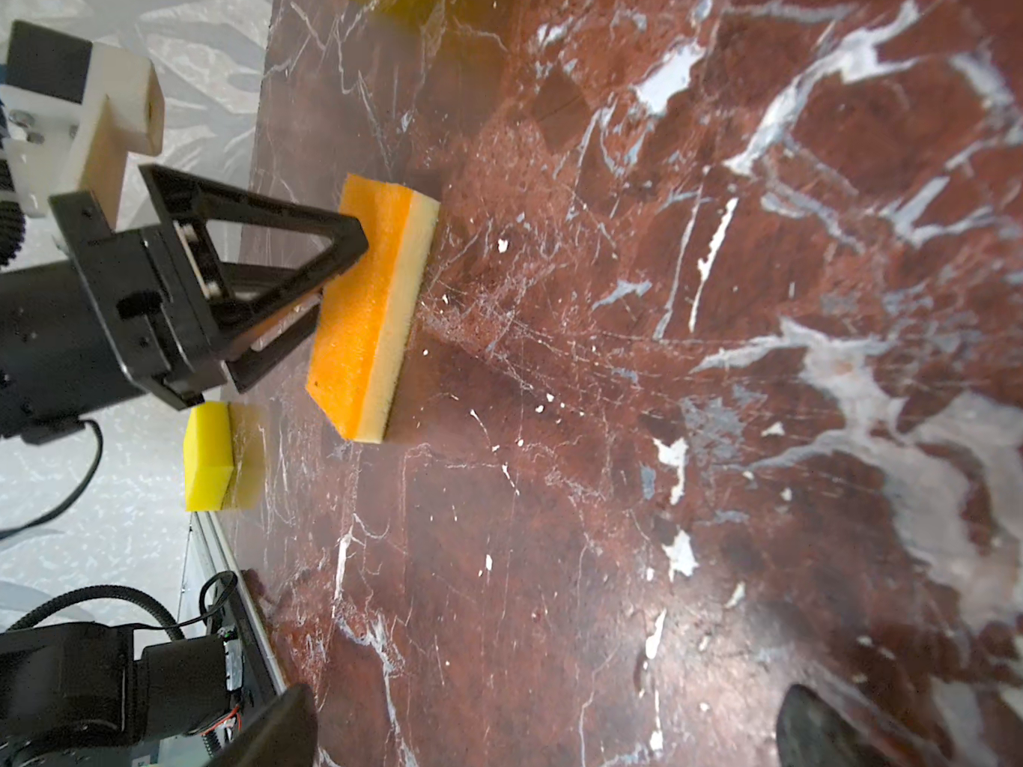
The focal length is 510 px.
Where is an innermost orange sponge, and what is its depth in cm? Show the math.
Location: (367, 309)
Edges: (335, 429), (395, 185)
Apparent size = √((395 - 335)² + (429 - 185)²) = 251 px
True size ≈ 11.5 cm
Distance from the camera = focal length × true size / apparent size = 510 × 11.5 / 251 = 23.4 cm
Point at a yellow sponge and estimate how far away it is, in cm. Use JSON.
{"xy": [207, 434], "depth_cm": 50.5}
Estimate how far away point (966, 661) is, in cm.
8.9
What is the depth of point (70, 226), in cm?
17.6
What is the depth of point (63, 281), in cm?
19.3
